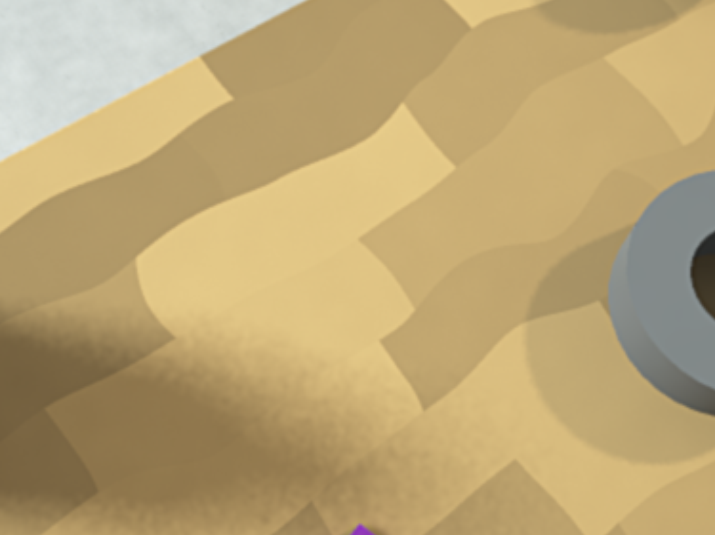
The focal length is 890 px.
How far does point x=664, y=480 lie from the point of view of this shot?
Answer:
22.3 centimeters
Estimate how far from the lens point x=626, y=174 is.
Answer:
26.0 centimeters
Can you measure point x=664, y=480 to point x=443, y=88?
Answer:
13.2 centimeters
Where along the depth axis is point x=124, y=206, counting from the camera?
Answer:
25.7 centimeters
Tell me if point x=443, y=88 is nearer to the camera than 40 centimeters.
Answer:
yes
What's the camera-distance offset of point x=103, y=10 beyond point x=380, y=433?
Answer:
116.8 centimeters
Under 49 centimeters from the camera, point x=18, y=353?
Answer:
yes
